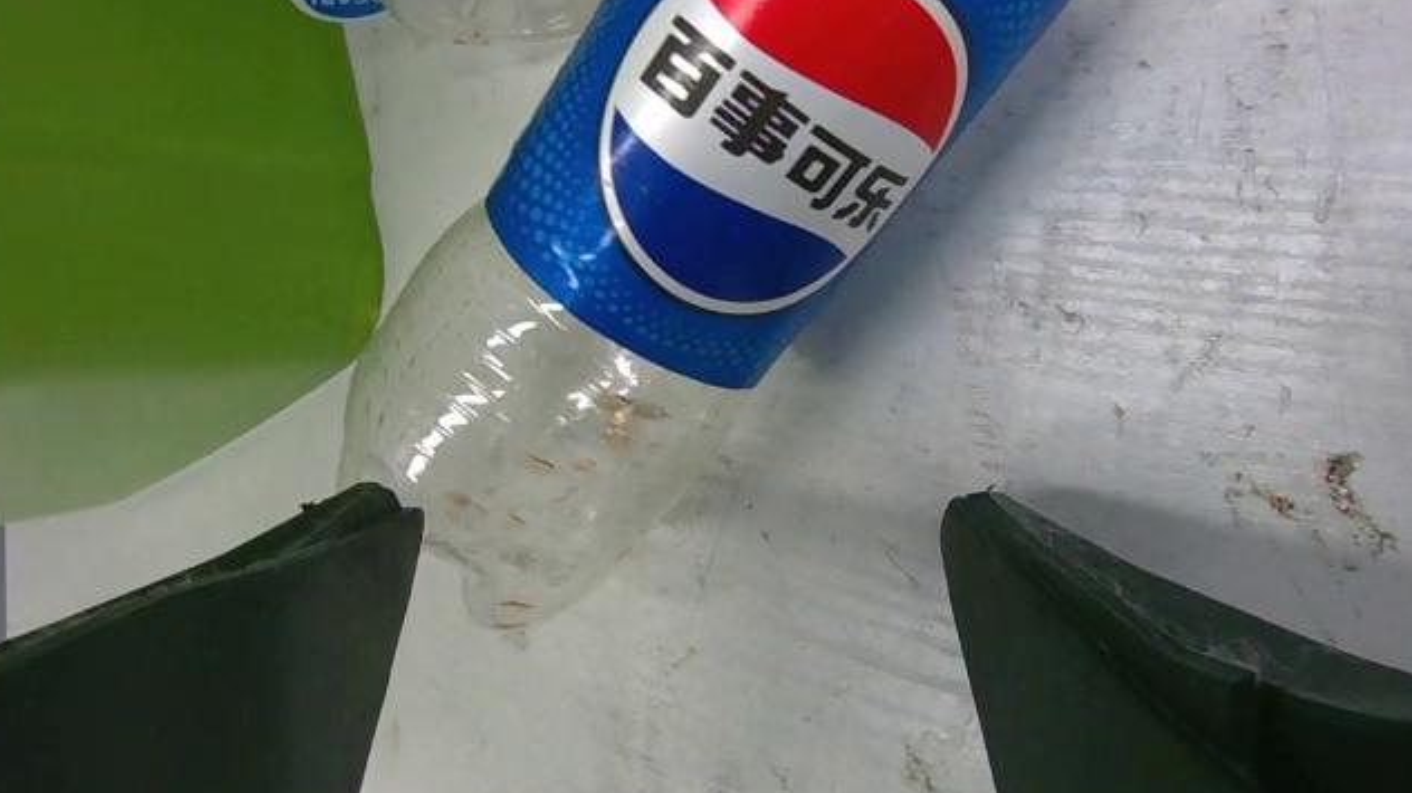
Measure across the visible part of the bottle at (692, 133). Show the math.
Physical size ≈ 5.0 cm
Edges: (578, 41), (849, 260)
Size in pixels = sqrt((849 - 578)^2 + (260 - 41)^2) = 348 px
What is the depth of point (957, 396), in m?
0.167
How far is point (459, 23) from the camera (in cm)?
20.2
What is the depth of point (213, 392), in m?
0.259
